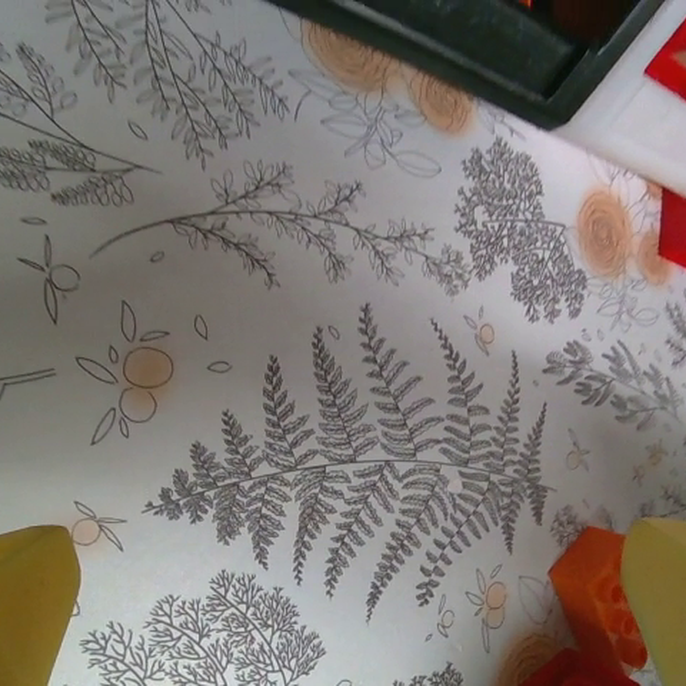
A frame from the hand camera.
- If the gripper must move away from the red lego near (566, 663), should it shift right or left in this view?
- left
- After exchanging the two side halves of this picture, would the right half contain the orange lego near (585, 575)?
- no
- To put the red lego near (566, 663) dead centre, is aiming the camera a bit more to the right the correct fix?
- yes
